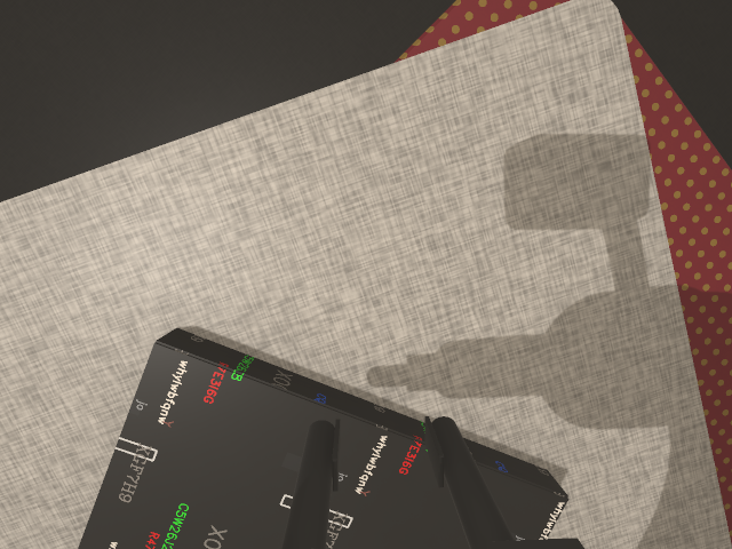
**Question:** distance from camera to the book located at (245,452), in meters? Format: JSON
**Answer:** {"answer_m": 0.174}

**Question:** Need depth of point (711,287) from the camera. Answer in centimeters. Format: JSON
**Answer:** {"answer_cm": 19.7}

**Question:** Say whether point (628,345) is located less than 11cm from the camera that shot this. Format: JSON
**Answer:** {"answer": false}

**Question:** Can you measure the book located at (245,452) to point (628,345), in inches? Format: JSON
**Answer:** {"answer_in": 8.4}

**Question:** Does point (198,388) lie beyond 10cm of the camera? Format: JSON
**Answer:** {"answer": true}

